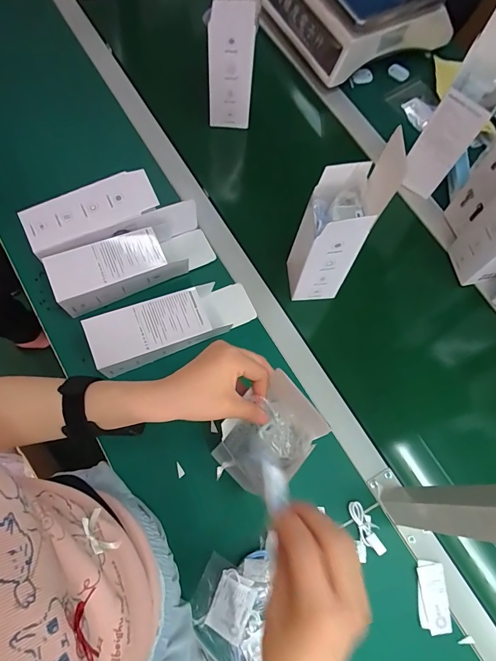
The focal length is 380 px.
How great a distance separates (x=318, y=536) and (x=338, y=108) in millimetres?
825

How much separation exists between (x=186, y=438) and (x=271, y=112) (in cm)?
66.9

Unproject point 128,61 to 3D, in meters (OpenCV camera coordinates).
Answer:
(-0.375, -0.810, 1.284)

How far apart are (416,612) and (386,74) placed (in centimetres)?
93.9

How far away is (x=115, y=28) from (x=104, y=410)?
1281 millimetres

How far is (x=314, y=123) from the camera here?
2.798ft

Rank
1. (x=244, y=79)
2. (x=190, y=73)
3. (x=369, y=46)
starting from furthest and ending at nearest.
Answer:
1. (x=190, y=73)
2. (x=369, y=46)
3. (x=244, y=79)

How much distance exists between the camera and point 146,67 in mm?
1303

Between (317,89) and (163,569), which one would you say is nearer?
(163,569)

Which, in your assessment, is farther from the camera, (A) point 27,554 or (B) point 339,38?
(B) point 339,38

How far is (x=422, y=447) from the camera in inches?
35.87

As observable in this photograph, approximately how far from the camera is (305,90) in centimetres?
80.2

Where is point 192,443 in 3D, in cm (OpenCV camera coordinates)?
(-8.0, 16.4, 51.5)

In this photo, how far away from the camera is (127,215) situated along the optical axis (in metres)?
0.577

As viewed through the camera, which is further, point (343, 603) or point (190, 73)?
point (190, 73)

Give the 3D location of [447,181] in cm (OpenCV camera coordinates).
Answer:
(34.0, -24.7, 71.6)

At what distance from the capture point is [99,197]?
0.572 meters

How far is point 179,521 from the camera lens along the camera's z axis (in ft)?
1.565

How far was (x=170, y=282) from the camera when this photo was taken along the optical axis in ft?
2.048

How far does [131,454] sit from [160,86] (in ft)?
4.287

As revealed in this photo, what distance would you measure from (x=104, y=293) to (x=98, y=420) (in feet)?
0.852

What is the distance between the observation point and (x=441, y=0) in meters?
0.761

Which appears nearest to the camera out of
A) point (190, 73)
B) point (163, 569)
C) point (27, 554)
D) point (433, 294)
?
point (27, 554)
